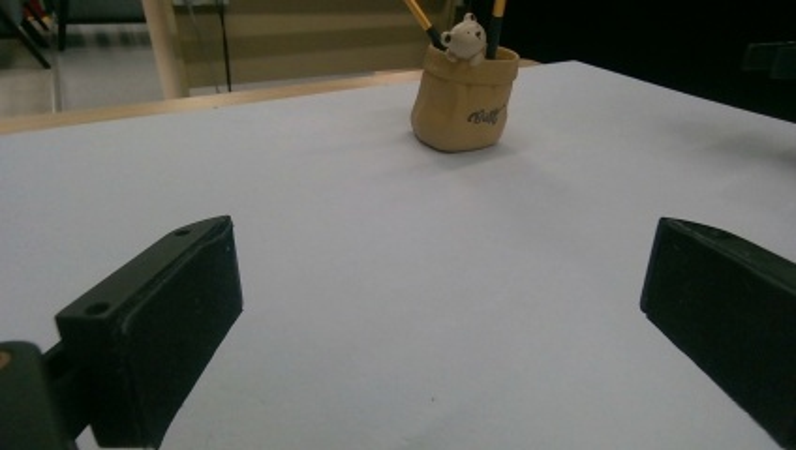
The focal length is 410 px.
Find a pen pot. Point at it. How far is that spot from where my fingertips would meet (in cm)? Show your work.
Where the fingertips would meet: at (433, 232), depth ≈ 11.2 cm
Pen pot: at (460, 111), depth ≈ 32.9 cm
Ahead = object depth − fingertip depth = 32.9 − 11.2 = 21.7 cm
Right of the fingertips ≈ 4.1 cm
Down from the fingertips ≈ -9.4 cm
Distance = √(ahead² + right² + down²) = √(21.7² + 4.1² + (-9.4)²) = 24.0 cm
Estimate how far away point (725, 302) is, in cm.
7.6
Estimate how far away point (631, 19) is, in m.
1.16
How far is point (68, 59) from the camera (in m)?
2.71
